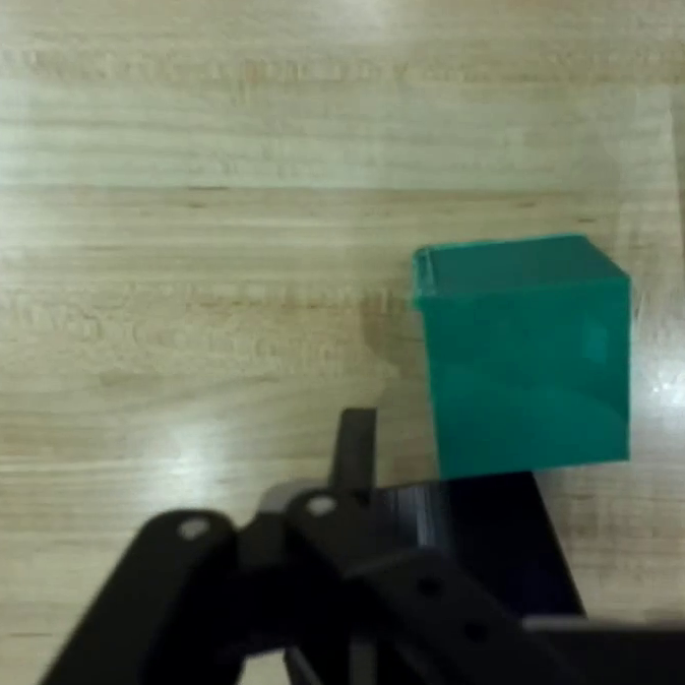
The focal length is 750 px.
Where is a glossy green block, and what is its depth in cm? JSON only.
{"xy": [523, 301], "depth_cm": 15.6}
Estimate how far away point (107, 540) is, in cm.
23.1
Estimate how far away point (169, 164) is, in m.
0.191
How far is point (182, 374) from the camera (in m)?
0.212
